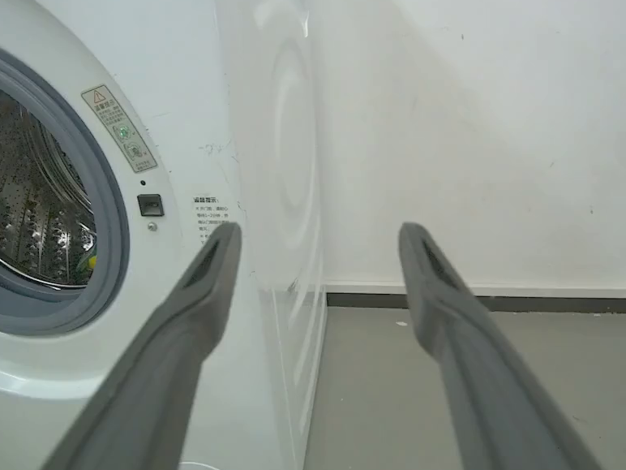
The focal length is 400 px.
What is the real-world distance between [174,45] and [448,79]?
23.74 inches

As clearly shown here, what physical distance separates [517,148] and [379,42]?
13.54 inches

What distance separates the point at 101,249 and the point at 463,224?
0.710 metres

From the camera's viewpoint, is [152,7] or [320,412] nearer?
[152,7]

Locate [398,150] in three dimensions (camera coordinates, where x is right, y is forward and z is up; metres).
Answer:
(0.175, 0.819, 0.174)

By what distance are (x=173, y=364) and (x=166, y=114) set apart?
11.23 inches

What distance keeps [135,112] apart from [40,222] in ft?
1.416

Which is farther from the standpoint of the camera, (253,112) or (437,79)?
(437,79)

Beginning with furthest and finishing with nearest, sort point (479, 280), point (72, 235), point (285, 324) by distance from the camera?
1. point (479, 280)
2. point (72, 235)
3. point (285, 324)

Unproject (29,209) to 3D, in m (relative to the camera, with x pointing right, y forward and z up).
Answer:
(-0.455, 0.633, 0.040)

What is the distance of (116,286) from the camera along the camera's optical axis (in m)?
0.431

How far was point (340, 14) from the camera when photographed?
721 millimetres

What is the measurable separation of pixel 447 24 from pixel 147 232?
64.0 centimetres

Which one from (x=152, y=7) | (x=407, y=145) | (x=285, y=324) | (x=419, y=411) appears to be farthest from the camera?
(x=407, y=145)

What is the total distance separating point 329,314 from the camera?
0.975 m

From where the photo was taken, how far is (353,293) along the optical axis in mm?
970

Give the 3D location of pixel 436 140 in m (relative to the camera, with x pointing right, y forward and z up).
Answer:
(0.249, 0.801, 0.190)

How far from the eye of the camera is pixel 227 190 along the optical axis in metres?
0.338

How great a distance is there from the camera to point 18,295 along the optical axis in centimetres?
52.7

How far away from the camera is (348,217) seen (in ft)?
2.947

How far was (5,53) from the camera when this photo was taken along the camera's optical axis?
0.334m

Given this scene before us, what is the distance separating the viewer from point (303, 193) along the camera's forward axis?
2.107 feet

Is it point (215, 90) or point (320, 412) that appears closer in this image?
point (215, 90)
